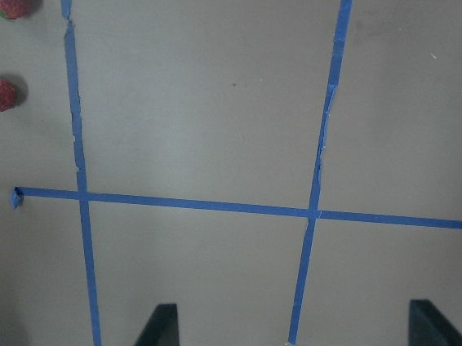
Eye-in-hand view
- Need depth of the strawberry at x=8, y=90 from the camera. Answer in metres. Return JSON.
- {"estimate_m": 0.343}
- Work out how far left or right the strawberry at x=8, y=90 is from the claw. Answer in metres. Return JSON. Use signs: + is right.
- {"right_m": -0.245}
- As seen by the hand camera, should the hand move up or down to line up on the strawberry at x=8, y=90? Return JSON.
- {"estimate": "up"}
